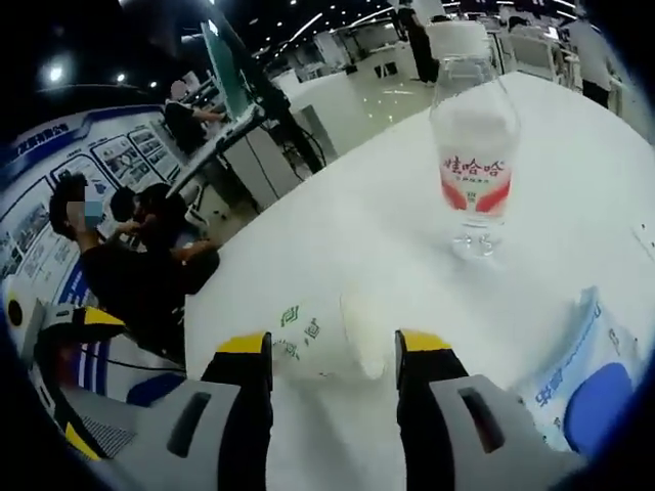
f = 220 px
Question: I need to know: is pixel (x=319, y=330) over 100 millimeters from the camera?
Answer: yes

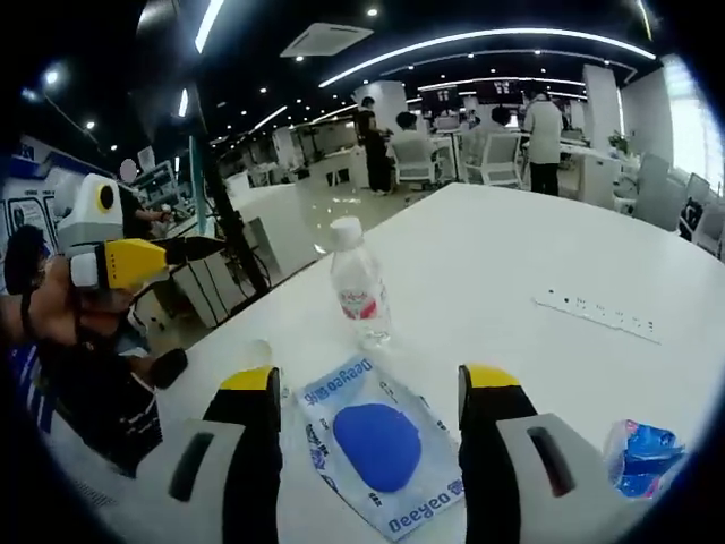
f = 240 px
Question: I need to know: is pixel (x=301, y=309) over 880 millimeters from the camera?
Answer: no

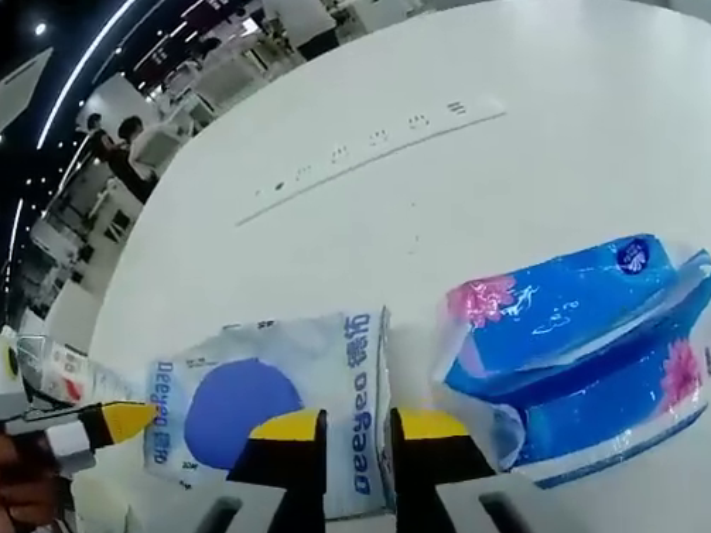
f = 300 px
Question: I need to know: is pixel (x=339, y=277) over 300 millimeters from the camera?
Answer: no

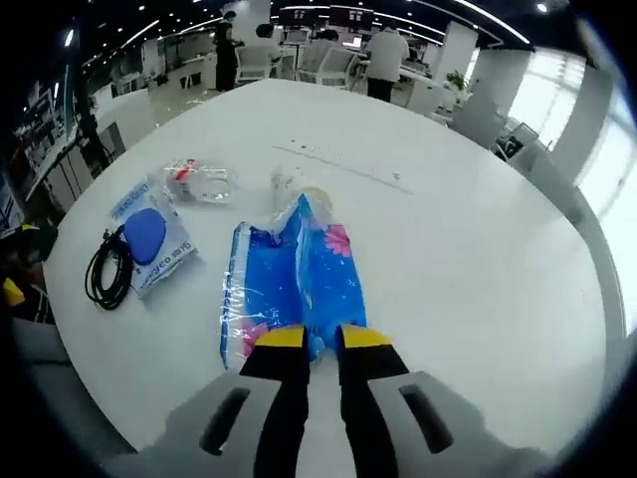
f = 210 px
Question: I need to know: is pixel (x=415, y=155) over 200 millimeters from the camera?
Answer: yes

